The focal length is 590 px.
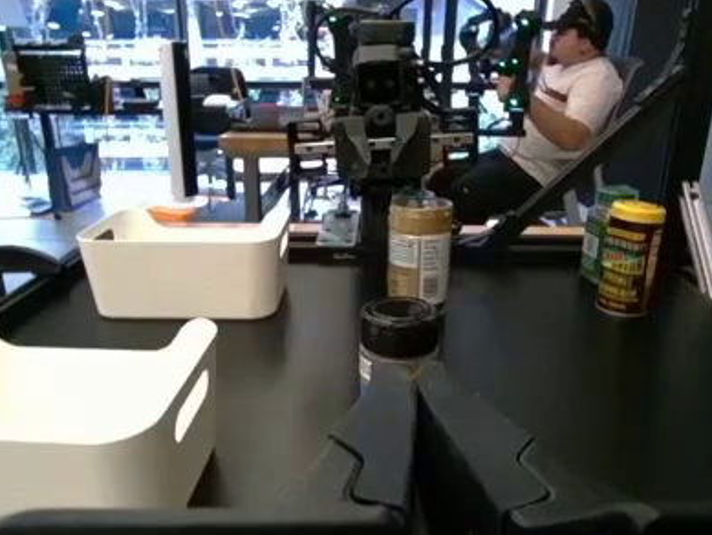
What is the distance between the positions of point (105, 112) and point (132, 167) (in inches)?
18.15

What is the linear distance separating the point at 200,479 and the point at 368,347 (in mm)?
142

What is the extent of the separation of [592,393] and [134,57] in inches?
139.86

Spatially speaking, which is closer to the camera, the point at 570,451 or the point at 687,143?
the point at 570,451

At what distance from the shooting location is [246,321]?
0.59 meters

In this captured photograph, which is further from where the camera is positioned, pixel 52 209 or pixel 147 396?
pixel 52 209

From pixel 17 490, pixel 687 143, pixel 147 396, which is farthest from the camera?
pixel 687 143

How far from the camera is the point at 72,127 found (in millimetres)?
3552

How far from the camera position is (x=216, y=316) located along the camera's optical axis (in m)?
0.61

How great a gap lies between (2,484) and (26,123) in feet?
12.62

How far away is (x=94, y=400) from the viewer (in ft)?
1.30

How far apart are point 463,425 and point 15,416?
1.383ft

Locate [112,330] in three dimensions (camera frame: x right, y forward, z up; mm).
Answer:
(-237, 573, -62)

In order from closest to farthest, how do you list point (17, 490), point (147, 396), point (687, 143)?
point (17, 490) < point (147, 396) < point (687, 143)

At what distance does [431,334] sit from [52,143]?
11.903 feet

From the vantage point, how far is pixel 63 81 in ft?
10.53

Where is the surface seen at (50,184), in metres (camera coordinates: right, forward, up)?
(-1.802, 3.486, 0.489)

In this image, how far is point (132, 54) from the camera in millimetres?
3431

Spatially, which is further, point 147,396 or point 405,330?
point 147,396

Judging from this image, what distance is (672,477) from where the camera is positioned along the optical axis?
379mm

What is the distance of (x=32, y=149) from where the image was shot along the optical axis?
3597 millimetres

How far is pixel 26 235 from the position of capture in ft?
10.21

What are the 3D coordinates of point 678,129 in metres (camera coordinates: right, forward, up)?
(0.376, 0.696, 0.161)
